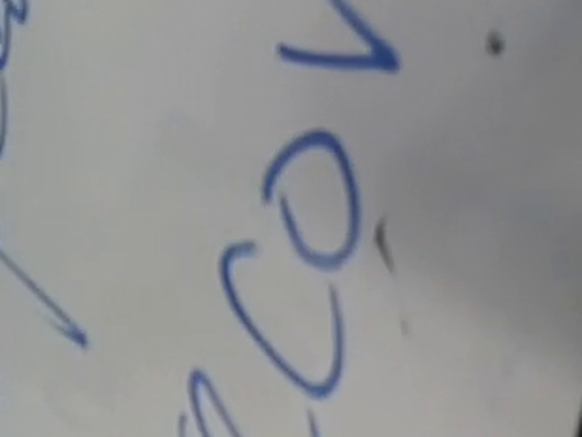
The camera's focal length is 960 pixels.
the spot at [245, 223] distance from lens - 6.0 inches.
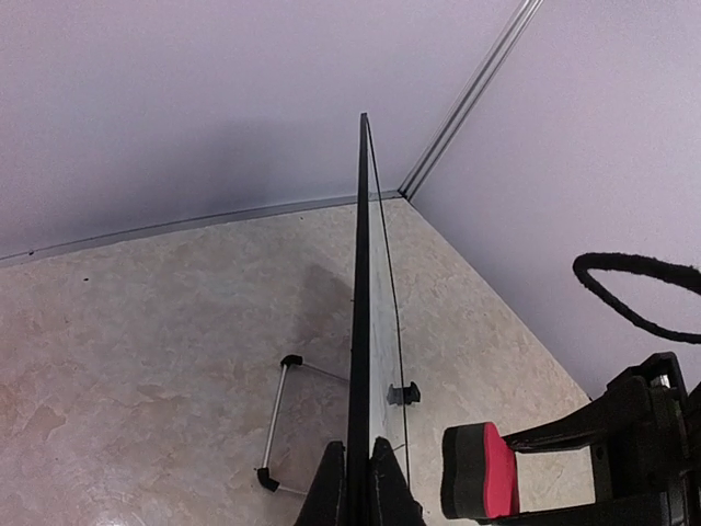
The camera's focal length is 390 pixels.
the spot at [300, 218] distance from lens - 24.9 inches.
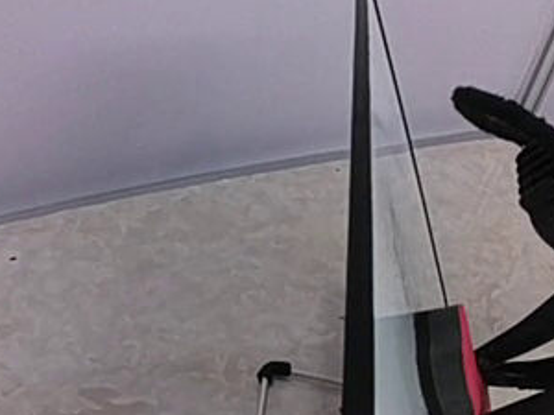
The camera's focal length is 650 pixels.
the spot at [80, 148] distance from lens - 22.9 inches.
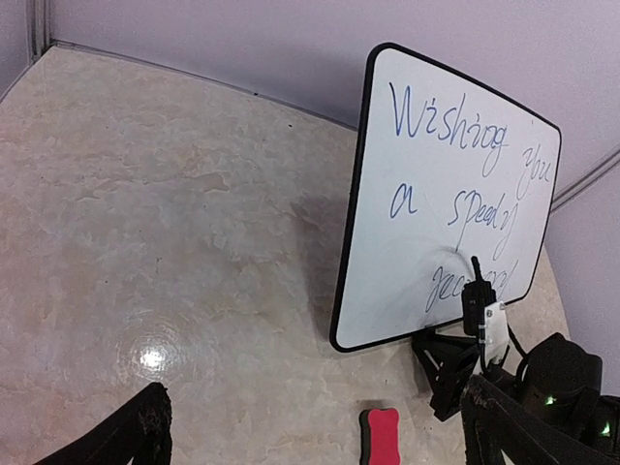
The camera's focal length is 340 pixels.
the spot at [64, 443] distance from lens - 7.7 inches.
